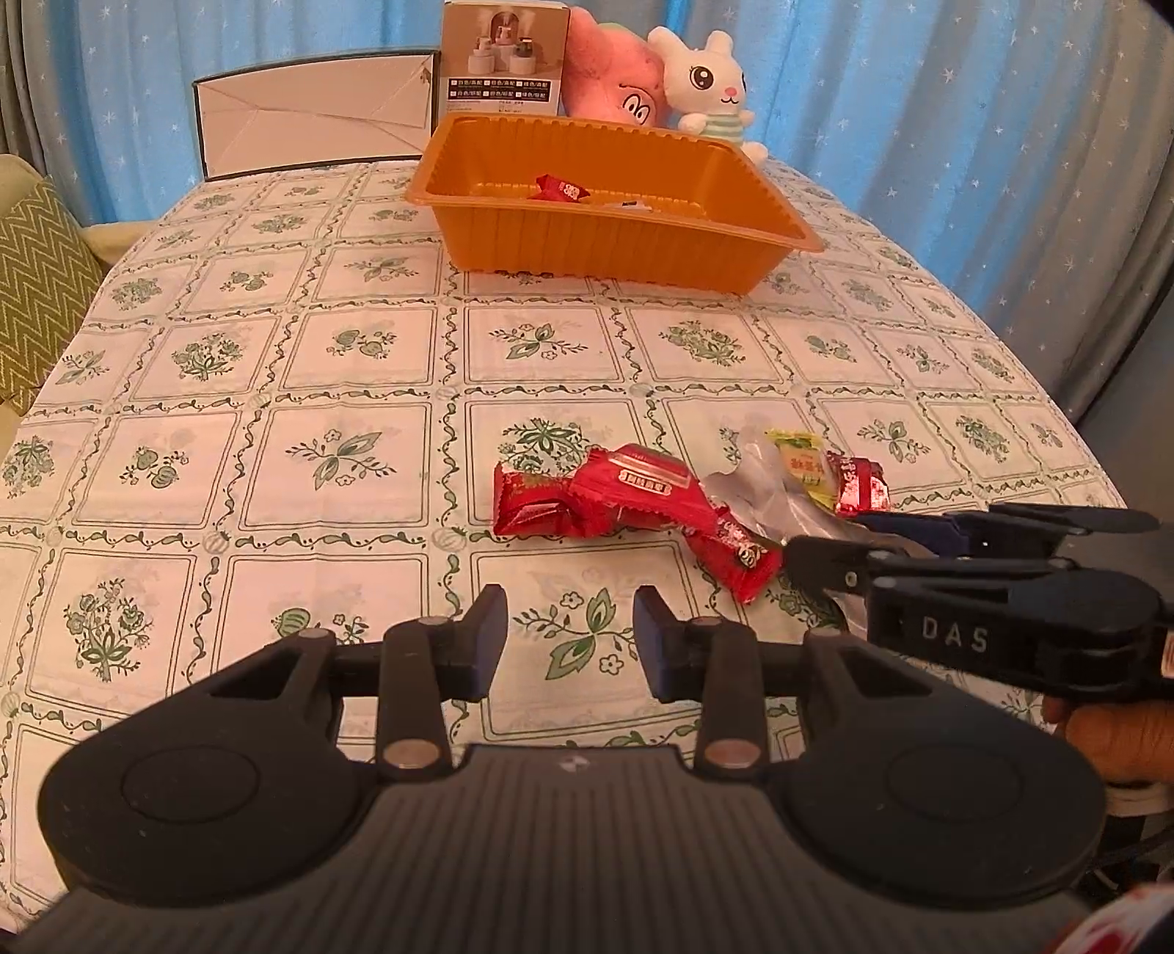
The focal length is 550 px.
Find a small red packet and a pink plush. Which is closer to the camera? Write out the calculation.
Small red packet: pixel (646, 488), depth ≈ 19.0 cm
Pink plush: pixel (613, 78), depth ≈ 50.9 cm
Compare the depths: 19.0 < 50.9
Answer: small red packet
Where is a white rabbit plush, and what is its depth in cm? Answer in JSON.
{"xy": [703, 81], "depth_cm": 48.8}
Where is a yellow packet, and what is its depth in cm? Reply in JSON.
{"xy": [800, 448], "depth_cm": 26.0}
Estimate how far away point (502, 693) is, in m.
0.175
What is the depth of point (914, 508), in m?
0.254
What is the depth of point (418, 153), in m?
0.507
